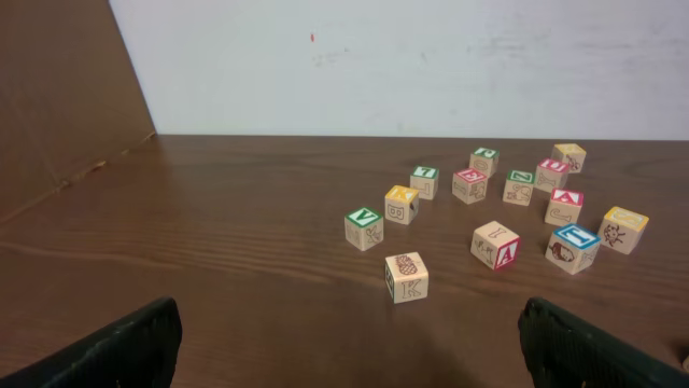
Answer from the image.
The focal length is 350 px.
<question>Fingertips: closer than 30 inches to the yellow-faced cube at (622,225)? Write 1 for yes and 0 for no.</question>
<answer>1</answer>
<question>Fingertips: closer than 32 inches to the red-faced cube at (551,168)? Write 1 for yes and 0 for no.</question>
<answer>1</answer>
